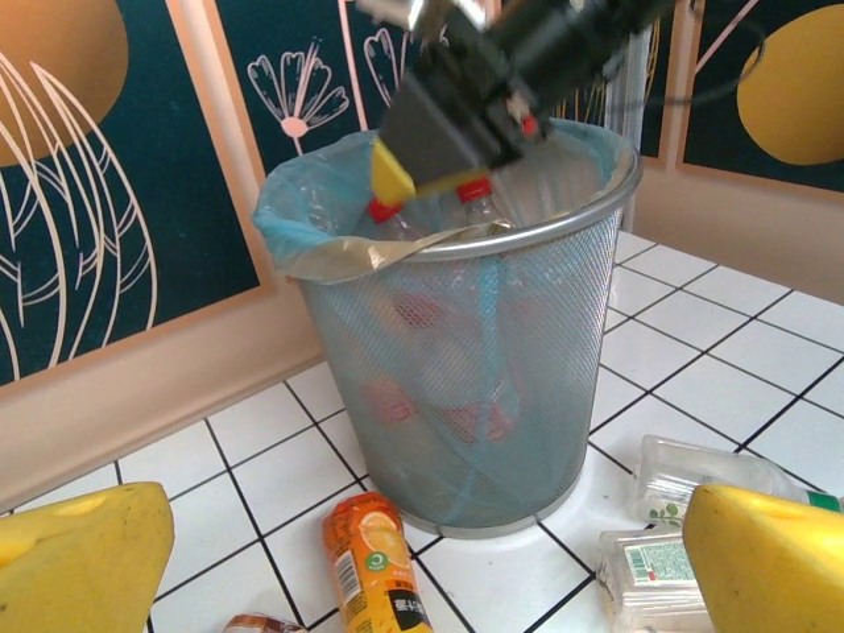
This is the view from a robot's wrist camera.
Input: I need to point straight at the orange bottle at column 376, row 569. How much left/right, how much up/down?
Options: 3.2 cm to the right; 24.4 cm up | 3.2 cm to the right; 24.4 cm down | 3.2 cm to the left; 24.4 cm up | 3.2 cm to the left; 24.4 cm down
Output: 3.2 cm to the left; 24.4 cm down
Input: Compute the distance along the gripper's forward axis from the finger tips to the orange bottle at column 376, row 569.
Options: 17.8 cm | 8.5 cm | 12.3 cm | 5.9 cm
Output: 17.8 cm
Input: How far the fingers are from the bin at column 396, row 396?
Options: 25.0 cm | 48.1 cm
Output: 25.0 cm
